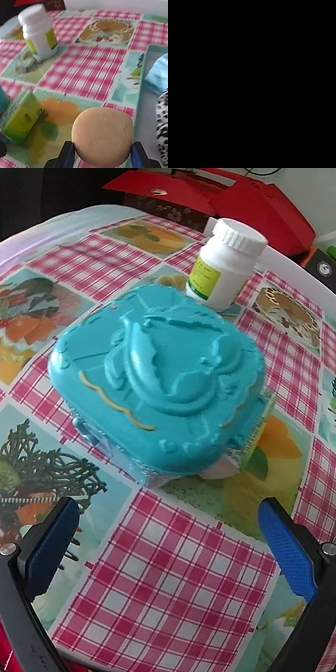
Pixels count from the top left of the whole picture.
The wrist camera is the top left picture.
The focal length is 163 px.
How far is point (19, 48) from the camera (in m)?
0.35
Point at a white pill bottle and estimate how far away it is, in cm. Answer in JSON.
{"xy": [38, 33], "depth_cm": 25.9}
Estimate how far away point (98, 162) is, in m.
0.11
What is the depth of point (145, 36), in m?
0.31
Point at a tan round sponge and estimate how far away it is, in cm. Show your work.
Position in the image: (102, 135)
Edge pixels: (71, 136), (133, 138)
Size in pixels = √((133 - 71)² + (138 - 136)²) = 62 px
True size ≈ 4.7 cm
Distance = focal length × true size / size in pixels = 163 × 4.7 / 62 = 12.4 cm
